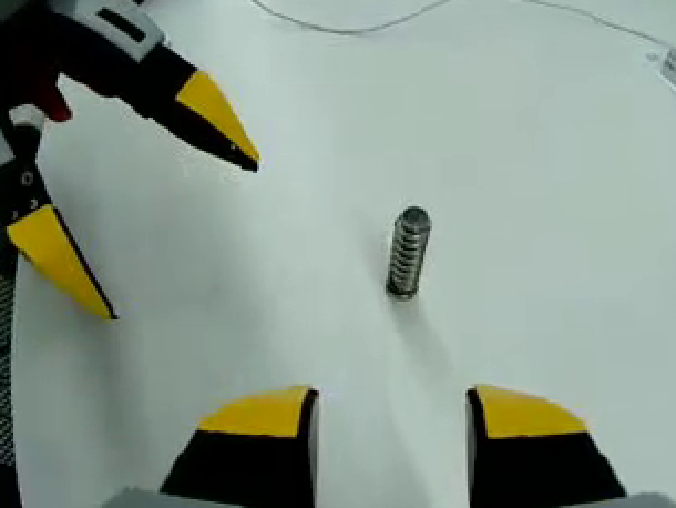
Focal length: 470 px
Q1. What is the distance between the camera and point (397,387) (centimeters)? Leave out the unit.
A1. 21.2

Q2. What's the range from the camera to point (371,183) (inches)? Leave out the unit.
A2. 11.2

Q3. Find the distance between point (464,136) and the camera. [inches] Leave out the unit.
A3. 12.3

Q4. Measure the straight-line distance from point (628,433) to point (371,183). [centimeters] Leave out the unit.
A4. 20.7

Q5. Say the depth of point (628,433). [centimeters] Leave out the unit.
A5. 18.7

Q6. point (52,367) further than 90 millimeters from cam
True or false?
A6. True

